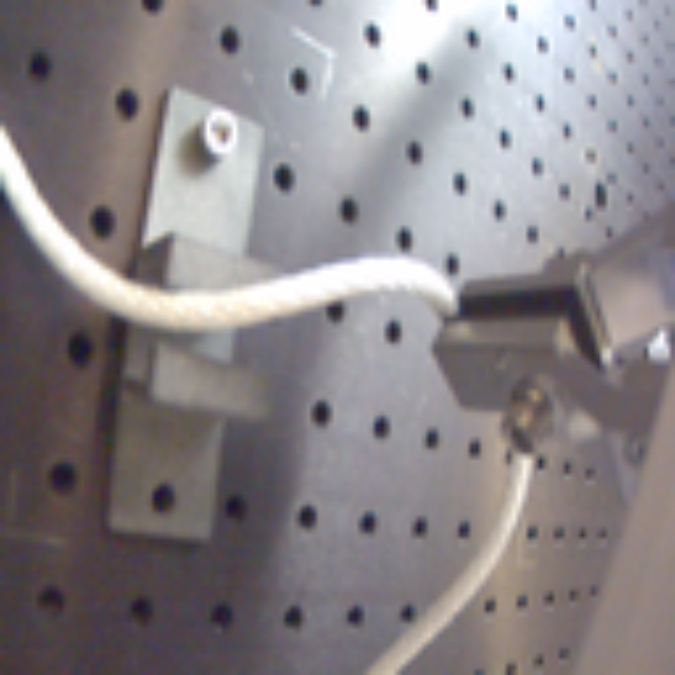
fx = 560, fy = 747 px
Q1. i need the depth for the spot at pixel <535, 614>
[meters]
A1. Its depth is about 0.247 m.

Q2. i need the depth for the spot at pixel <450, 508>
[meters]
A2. Its depth is about 0.209 m.

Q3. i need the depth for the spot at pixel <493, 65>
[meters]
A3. Its depth is about 0.223 m.

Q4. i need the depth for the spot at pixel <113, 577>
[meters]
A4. Its depth is about 0.133 m.

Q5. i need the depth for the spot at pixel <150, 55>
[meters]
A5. Its depth is about 0.137 m.

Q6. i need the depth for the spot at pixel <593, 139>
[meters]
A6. Its depth is about 0.277 m.

